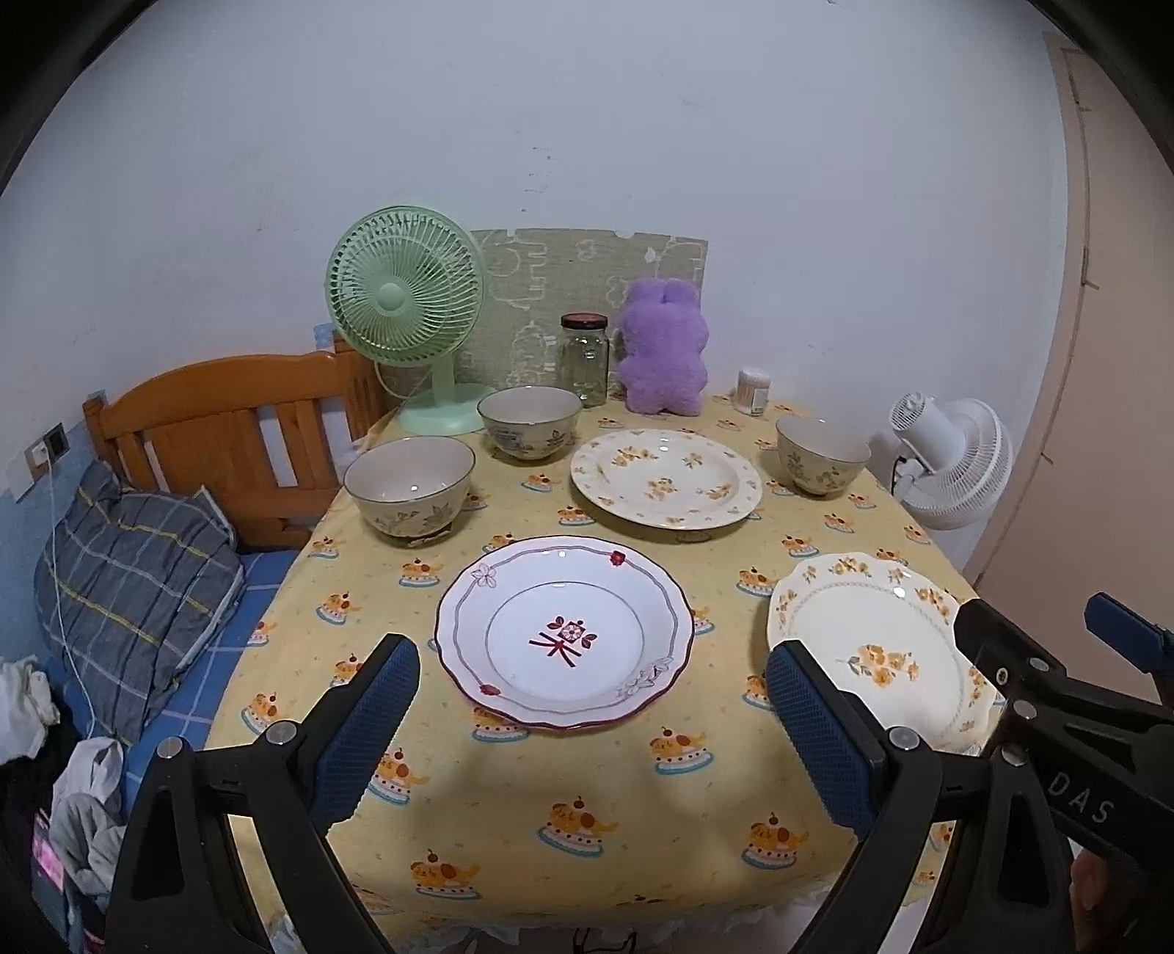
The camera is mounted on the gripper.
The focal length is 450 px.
Question: To push the green desk fan at x=405, y=276 toward the purple plush toy at x=662, y=372, should I put my hand on the right or left side of the green desk fan at x=405, y=276, as seen from the camera?
Answer: Left

Question: Seen from in front of a backlit sign showing this photo, does the purple plush toy at x=662, y=372 appear to the right or left of the green desk fan at x=405, y=276?
Answer: Right

